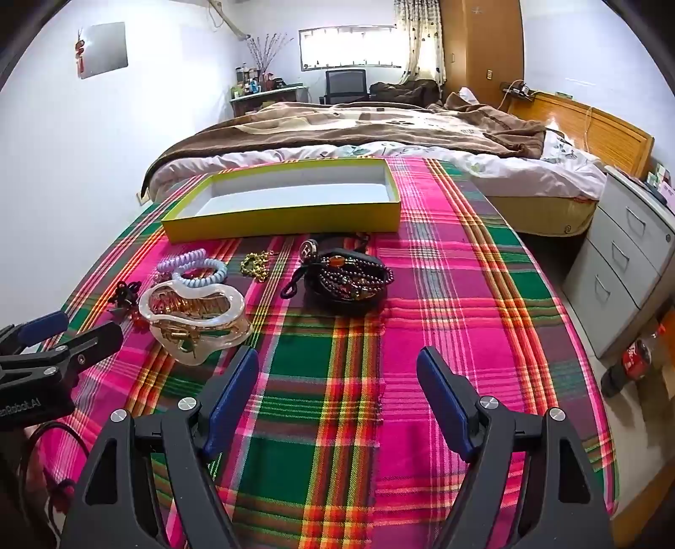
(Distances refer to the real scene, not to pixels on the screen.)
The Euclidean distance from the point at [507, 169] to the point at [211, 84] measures 2.487 meters.
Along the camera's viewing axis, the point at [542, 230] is 0.701 meters out.
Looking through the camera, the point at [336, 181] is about 0.358 meters away.
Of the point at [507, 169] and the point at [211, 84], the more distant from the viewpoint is the point at [211, 84].
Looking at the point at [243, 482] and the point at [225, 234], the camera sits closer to the point at [243, 482].
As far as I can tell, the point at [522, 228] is 0.721 meters from the camera.
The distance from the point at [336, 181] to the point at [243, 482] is 0.364 meters.
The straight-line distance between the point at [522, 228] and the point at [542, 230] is 0.098 meters.
